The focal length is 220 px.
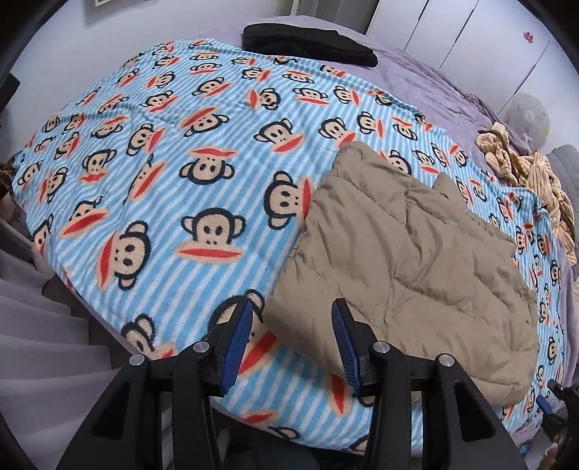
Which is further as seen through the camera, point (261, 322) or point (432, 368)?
point (261, 322)

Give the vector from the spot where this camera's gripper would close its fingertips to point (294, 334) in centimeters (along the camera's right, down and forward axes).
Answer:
(0.2, 3.5, 4.0)

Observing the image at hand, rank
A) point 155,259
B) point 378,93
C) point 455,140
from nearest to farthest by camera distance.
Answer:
point 155,259
point 378,93
point 455,140

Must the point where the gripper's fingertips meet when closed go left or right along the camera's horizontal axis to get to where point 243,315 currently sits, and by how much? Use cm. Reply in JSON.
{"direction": "left", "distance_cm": 2.3}

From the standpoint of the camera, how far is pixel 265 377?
183mm

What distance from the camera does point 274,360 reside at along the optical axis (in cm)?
19.2

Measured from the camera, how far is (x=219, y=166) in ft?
0.921

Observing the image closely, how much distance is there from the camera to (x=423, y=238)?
221 mm

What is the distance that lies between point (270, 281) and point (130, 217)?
7.20 inches

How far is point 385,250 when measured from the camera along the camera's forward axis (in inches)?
8.17

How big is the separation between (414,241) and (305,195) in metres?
0.150

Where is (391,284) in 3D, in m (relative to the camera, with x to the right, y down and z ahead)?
(0.097, 0.036, 0.201)

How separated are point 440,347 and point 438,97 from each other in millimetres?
1019

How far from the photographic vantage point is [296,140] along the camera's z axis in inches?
13.33

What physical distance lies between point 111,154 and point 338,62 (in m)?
0.719

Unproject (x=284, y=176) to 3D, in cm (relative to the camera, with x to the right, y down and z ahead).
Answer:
(-1.0, -9.7, 29.3)

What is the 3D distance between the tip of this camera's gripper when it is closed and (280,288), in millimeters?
49

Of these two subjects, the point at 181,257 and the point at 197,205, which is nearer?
the point at 181,257

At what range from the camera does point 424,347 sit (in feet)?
0.584

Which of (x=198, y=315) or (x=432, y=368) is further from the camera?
(x=198, y=315)

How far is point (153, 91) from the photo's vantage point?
0.330 metres

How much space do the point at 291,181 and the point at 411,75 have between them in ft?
3.042

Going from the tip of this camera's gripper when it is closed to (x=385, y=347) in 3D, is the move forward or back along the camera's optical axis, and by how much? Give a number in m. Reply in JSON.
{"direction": "back", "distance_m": 0.058}

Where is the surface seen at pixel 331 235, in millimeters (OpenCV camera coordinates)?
(36, -11, 200)

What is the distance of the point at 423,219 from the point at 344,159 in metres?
0.119

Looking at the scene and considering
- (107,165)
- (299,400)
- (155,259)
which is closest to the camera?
(299,400)

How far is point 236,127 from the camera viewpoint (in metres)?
0.321
